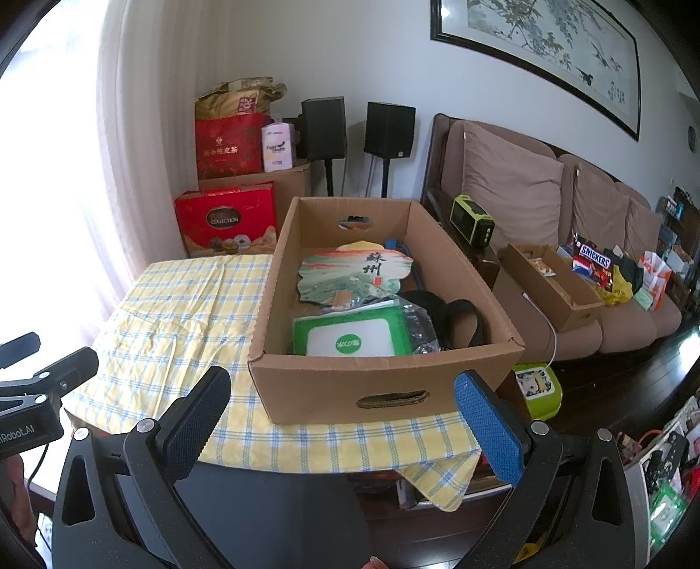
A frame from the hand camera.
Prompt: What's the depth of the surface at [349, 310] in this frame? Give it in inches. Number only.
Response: 13.6

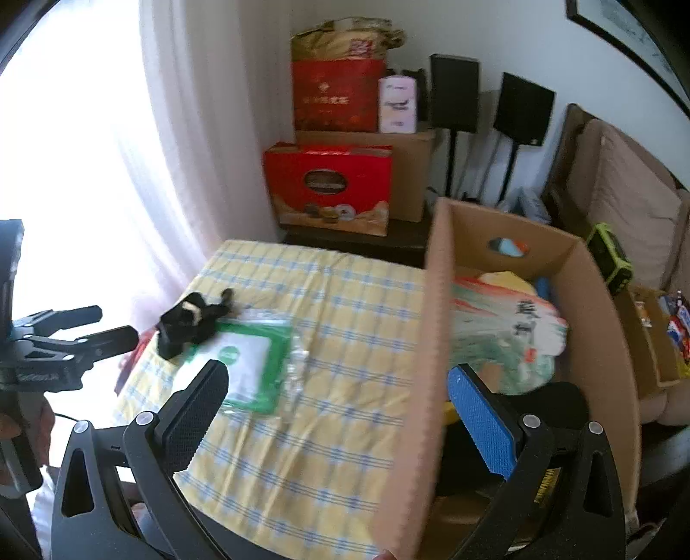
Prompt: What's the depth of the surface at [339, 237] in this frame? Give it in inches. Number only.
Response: 28.8

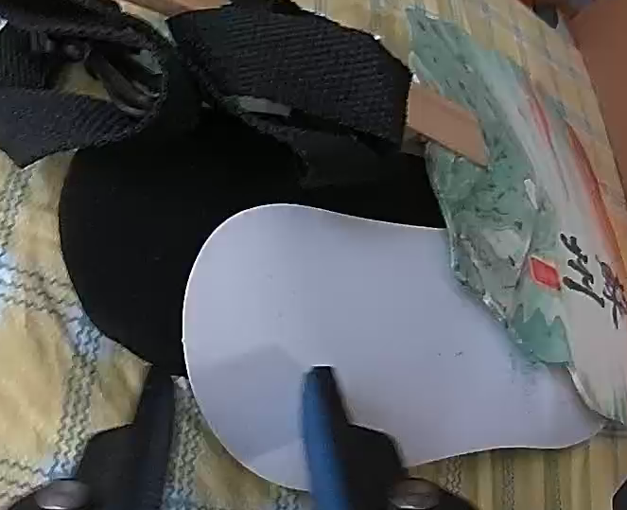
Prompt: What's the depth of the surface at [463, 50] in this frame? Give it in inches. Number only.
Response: 9.8

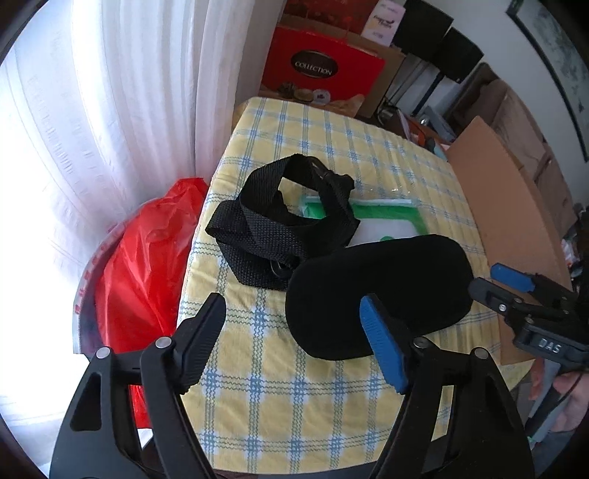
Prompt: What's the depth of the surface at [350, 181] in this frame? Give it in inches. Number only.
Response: 7.7

